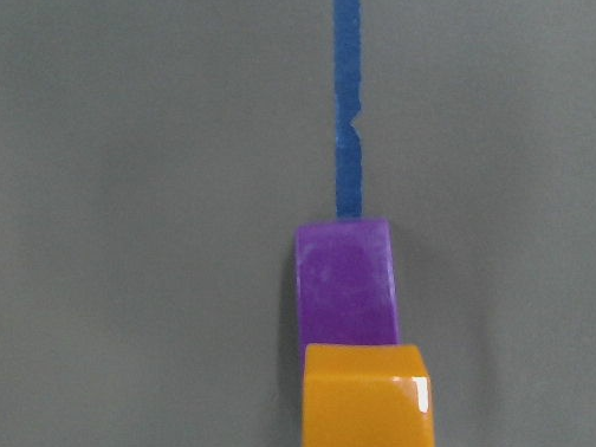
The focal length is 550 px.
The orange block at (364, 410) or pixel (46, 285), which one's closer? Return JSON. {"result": "orange block at (364, 410)"}
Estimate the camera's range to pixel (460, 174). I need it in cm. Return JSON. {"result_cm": 19.4}
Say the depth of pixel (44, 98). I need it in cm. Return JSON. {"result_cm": 21.1}
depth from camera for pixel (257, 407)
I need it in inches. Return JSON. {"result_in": 8.2}
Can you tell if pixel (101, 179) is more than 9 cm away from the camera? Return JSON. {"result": true}
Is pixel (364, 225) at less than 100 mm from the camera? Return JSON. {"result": false}
